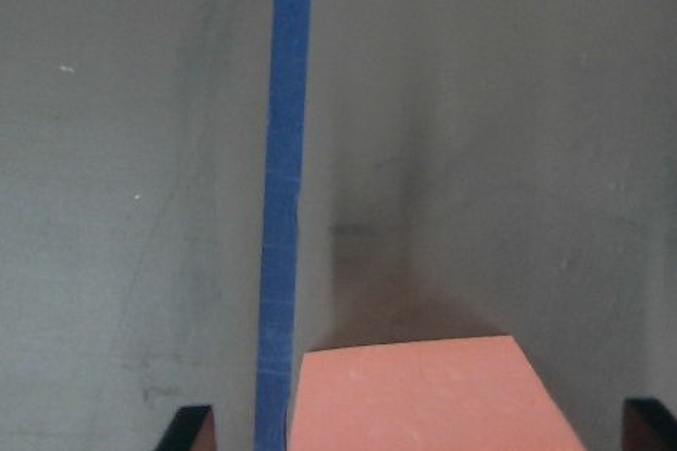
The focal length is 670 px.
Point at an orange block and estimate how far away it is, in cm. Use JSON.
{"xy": [437, 430], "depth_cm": 14.2}
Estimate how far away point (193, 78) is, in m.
0.178
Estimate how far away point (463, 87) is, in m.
0.180
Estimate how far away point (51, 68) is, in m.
0.178
